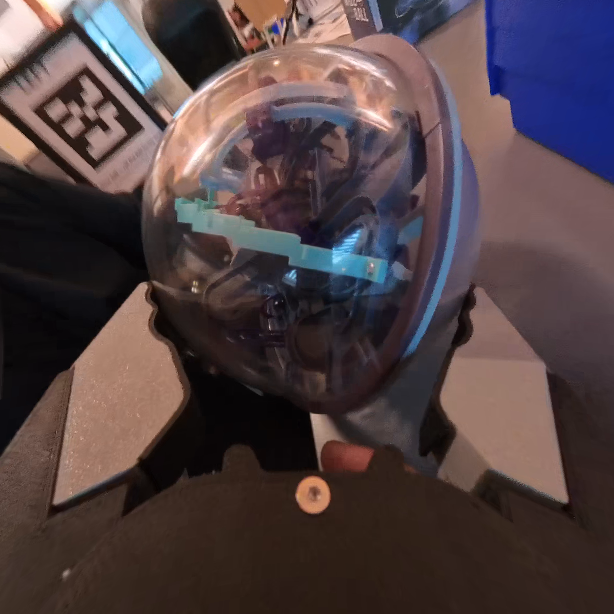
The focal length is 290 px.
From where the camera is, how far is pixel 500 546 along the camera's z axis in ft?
0.146

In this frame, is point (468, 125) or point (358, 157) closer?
point (358, 157)

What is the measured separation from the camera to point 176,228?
104 mm

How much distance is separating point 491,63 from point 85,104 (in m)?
0.789

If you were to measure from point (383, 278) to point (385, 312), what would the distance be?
0.010 meters

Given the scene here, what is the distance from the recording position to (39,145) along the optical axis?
2.022 feet

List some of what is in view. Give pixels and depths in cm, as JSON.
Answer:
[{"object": "blue bin", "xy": [568, 80], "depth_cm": 15.5}, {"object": "marker board", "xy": [78, 120], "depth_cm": 62.4}]

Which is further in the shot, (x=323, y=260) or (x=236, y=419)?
(x=236, y=419)

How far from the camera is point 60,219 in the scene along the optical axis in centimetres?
37.4

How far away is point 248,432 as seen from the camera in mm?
295

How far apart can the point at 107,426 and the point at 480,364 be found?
0.097 m

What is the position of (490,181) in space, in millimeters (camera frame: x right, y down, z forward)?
(143, -98, 217)

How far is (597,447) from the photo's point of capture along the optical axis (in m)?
0.061

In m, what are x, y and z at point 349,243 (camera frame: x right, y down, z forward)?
(0.013, -0.019, 0.085)

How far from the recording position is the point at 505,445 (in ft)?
0.203

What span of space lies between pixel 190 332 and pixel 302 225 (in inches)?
2.33

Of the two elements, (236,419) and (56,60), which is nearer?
(236,419)

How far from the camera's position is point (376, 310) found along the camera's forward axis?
0.086m
